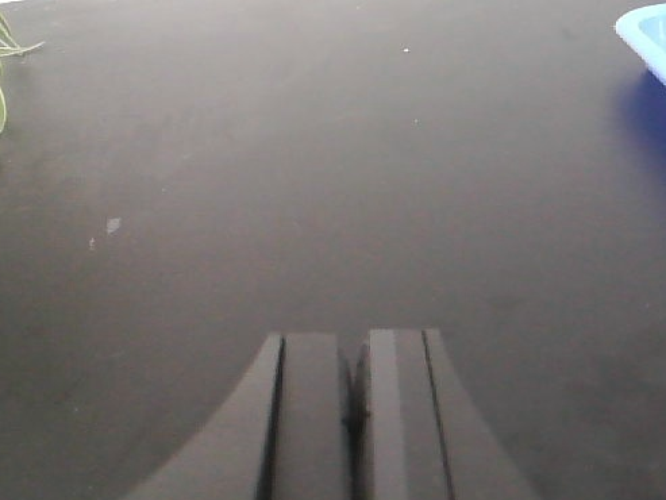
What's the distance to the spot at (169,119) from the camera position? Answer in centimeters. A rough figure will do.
Its depth is about 49 cm.
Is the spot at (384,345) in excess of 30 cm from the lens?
nope
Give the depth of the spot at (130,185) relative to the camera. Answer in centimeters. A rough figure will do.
Around 43 cm.
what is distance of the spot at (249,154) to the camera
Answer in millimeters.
435 mm or so.
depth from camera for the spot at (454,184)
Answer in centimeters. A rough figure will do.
Estimated at 37 cm.
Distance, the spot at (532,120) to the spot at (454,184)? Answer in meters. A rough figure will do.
I get 0.08 m.
